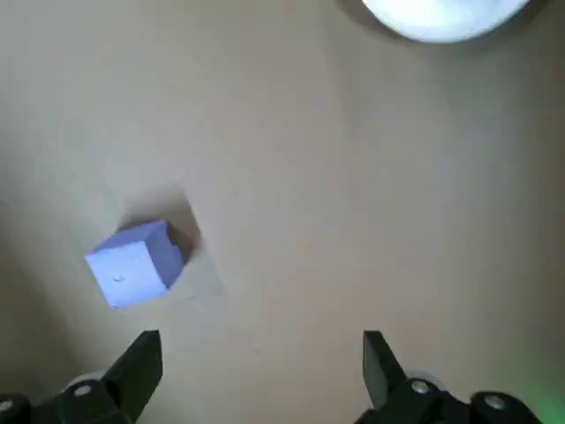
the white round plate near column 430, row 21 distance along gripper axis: 0.16 m
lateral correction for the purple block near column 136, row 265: Left
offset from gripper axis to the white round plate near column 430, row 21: 0.14 m right, 0.20 m up
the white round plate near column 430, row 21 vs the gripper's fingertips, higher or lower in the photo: Higher
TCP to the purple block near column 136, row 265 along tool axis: 0.15 m
